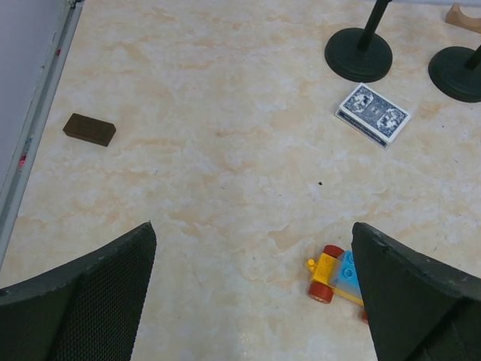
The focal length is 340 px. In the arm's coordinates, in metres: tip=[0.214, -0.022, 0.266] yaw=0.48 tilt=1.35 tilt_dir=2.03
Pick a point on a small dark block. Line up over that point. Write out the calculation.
Small dark block: pixel (88, 129)
Going straight down, the gripper lands at: (239, 310)
Error right in the image ≈ -0.204 m
Error up in the image ≈ 0.223 m
Image right, in the arm's axes = (cos(yaw), sin(yaw)) = (cos(0.48), sin(0.48)) = (0.887, 0.462)
Image up, in the arm's axes = (-sin(yaw), cos(yaw)) = (-0.462, 0.887)
Move = error right × image right + error up × image up = -0.204 × (0.887, 0.462) + 0.223 × (-0.462, 0.887) = (-0.284, 0.104) m
Goal = tip + move = (0.214, -0.022) + (-0.284, 0.104) = (-0.070, 0.082) m
Length of the move = √((-0.284)² + 0.104²) = 0.302 m
Lined up to begin with (within 0.02 m)? 0.302 ≥ 0.02, so no
